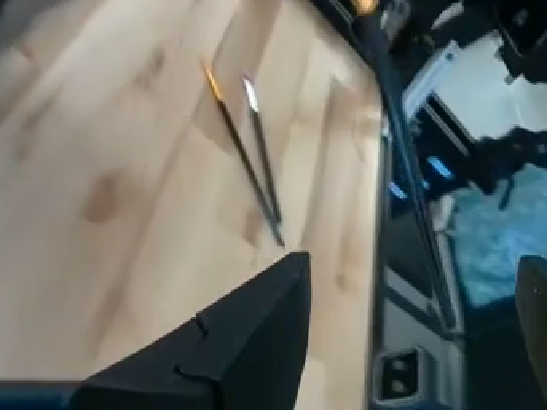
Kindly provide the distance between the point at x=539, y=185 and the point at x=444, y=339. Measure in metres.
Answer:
About 0.820 m
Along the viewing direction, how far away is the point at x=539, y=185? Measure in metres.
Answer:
About 2.187 m
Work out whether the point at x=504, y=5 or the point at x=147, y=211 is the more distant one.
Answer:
The point at x=147, y=211
